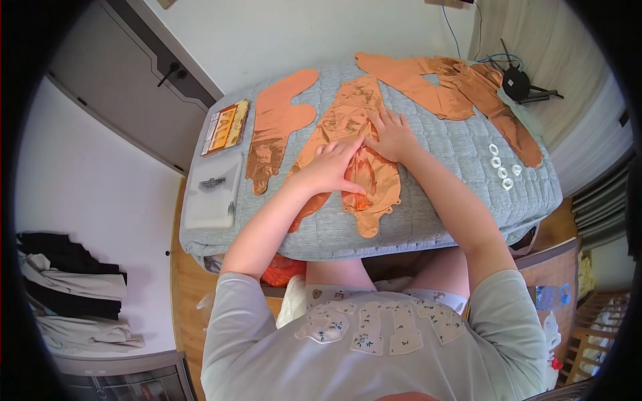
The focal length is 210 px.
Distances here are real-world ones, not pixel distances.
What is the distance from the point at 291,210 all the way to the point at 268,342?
0.746 feet

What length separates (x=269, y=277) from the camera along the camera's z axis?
71.9 cm

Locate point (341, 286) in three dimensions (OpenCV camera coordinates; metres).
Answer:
(0.035, 0.222, 0.557)

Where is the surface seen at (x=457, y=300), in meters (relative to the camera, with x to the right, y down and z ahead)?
(0.378, 0.270, 0.471)

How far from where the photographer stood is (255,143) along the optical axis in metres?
0.534

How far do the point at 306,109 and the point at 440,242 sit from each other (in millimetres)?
556

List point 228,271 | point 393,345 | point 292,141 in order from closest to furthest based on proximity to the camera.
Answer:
point 393,345 < point 228,271 < point 292,141

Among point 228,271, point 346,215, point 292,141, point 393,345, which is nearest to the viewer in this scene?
point 393,345

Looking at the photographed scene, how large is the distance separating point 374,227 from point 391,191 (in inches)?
3.26

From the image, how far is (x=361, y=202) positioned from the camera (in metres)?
0.419

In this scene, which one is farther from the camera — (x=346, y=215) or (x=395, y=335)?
(x=346, y=215)

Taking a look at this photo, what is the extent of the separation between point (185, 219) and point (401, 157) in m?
0.619

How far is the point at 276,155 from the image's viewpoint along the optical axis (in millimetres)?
500

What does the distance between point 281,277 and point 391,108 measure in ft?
2.230

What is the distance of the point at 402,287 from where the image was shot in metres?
0.609

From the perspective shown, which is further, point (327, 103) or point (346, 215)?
point (327, 103)

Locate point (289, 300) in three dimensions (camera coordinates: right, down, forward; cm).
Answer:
(-14.0, 33.0, 67.3)

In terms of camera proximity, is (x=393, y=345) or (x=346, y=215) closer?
(x=393, y=345)

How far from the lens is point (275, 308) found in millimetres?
716

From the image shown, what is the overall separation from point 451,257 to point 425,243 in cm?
14.9

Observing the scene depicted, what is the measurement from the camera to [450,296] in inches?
18.92

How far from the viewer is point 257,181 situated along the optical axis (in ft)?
1.617

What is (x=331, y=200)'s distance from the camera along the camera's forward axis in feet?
1.437
